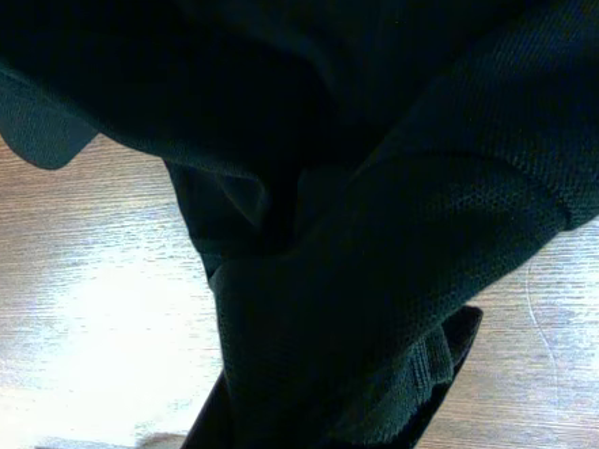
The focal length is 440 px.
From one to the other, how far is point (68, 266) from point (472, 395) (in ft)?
0.79

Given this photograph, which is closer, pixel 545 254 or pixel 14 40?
pixel 14 40

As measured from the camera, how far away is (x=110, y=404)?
0.995 feet

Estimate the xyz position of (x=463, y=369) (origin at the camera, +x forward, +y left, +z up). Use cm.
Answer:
(23.4, -8.4, -7.5)

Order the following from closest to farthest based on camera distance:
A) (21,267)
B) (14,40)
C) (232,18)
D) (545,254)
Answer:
1. (14,40)
2. (232,18)
3. (545,254)
4. (21,267)

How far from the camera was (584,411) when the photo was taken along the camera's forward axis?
231 mm

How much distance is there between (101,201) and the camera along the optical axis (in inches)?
9.16

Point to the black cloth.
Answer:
(363,259)

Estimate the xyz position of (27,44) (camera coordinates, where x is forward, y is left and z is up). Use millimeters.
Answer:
(154, 100, 67)

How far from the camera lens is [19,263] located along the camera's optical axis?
264 mm

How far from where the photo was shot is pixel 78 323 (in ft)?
0.90

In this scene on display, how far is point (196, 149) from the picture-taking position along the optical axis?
180mm

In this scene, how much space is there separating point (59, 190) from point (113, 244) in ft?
0.14

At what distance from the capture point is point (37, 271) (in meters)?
0.26

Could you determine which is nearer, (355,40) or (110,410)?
(355,40)

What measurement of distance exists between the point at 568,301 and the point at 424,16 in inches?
5.51

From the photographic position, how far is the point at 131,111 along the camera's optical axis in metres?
0.17

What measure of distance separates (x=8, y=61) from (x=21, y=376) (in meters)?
0.26
